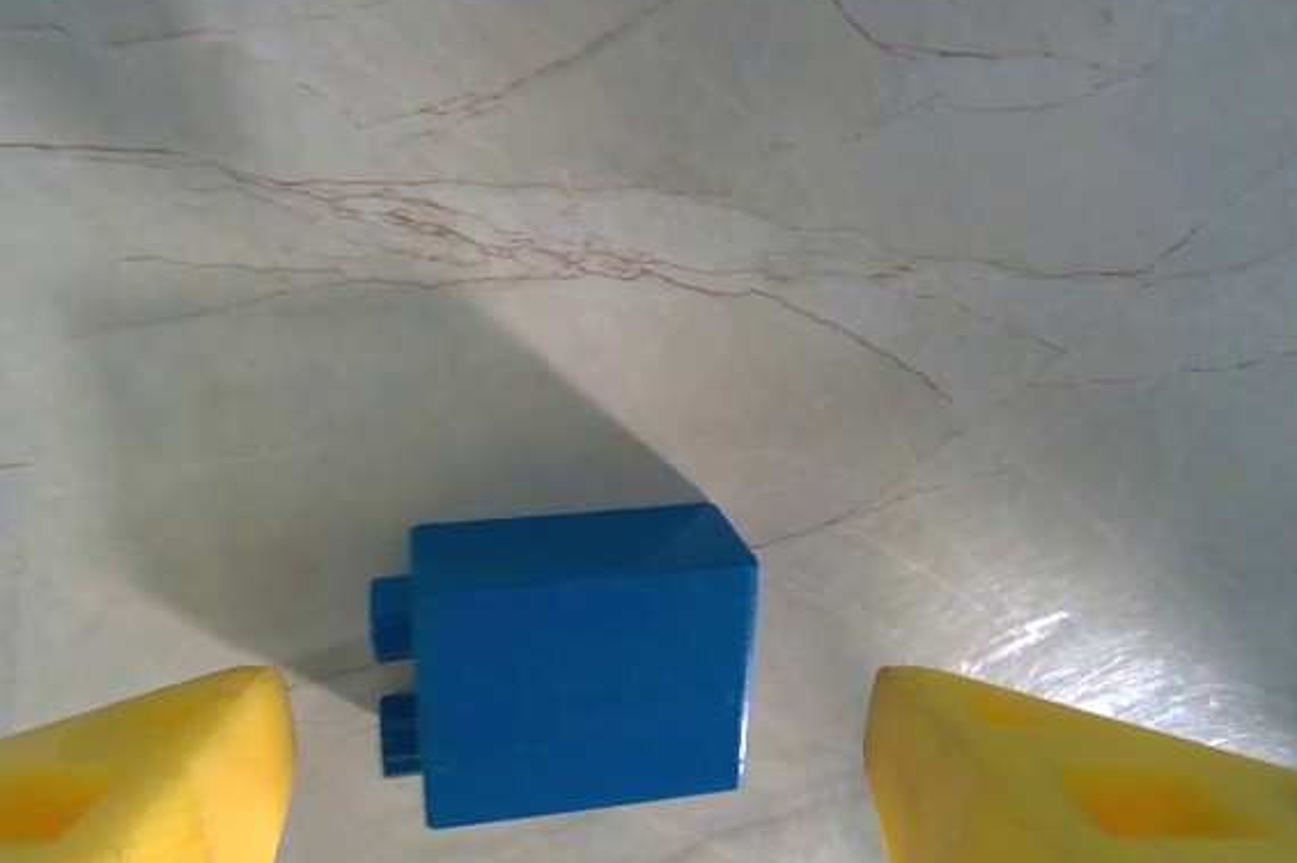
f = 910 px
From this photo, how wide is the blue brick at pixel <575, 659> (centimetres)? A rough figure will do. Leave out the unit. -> 4
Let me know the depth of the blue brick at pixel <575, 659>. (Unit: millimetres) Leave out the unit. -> 99
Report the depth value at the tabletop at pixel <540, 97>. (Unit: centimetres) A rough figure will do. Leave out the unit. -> 10
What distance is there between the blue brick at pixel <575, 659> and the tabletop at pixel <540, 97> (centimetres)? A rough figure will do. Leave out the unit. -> 6
